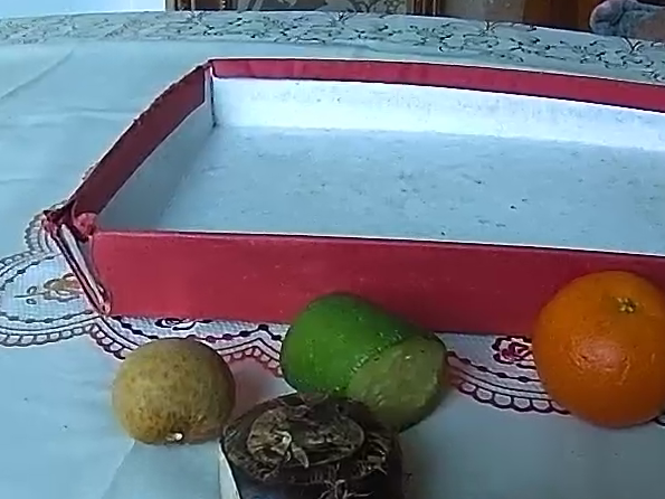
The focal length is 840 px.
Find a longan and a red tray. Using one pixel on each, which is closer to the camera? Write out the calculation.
Longan: pixel (172, 389), depth ≈ 19.7 cm
Red tray: pixel (526, 286), depth ≈ 23.5 cm
Depths: 19.7 < 23.5
Closer: longan
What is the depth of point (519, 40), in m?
0.604
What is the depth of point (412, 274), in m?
0.235
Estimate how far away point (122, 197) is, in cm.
29.0
